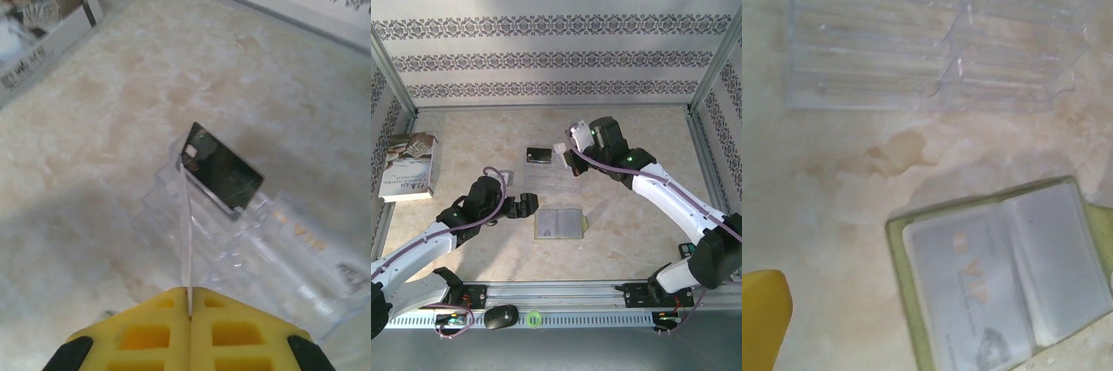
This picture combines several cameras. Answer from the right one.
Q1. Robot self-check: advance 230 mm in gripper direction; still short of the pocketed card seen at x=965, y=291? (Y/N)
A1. N

